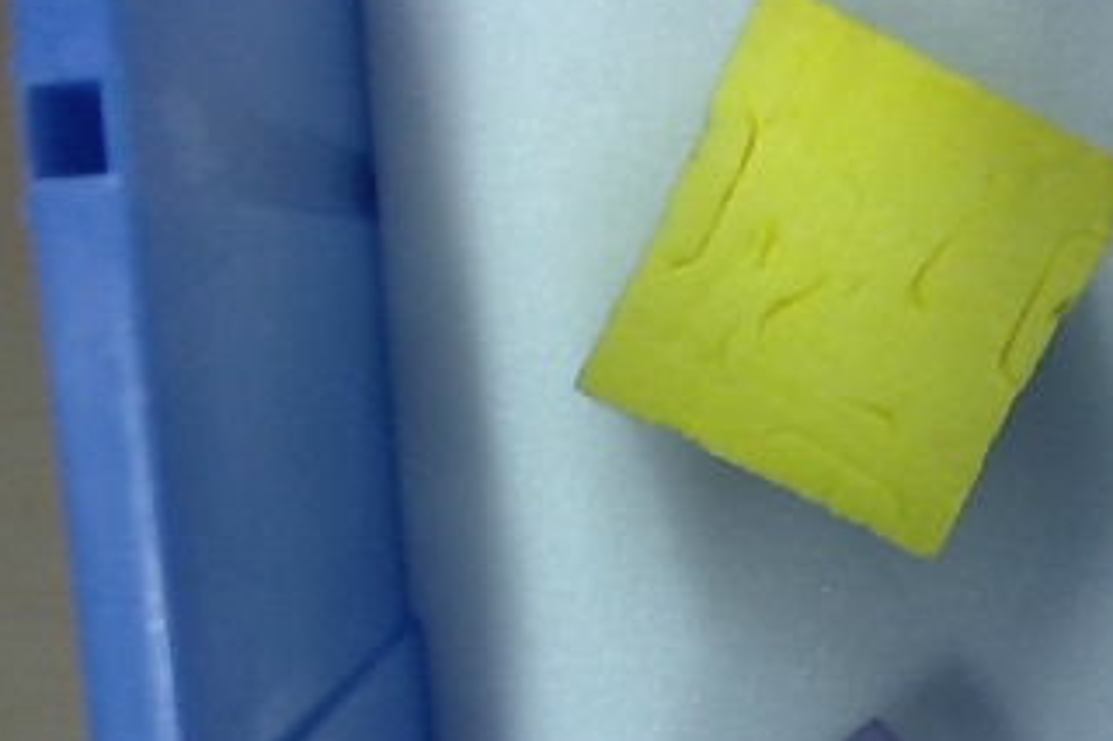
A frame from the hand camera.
**Question:** Could you tell me the width of the yellow foam block?
**Answer:** 0.055 metres

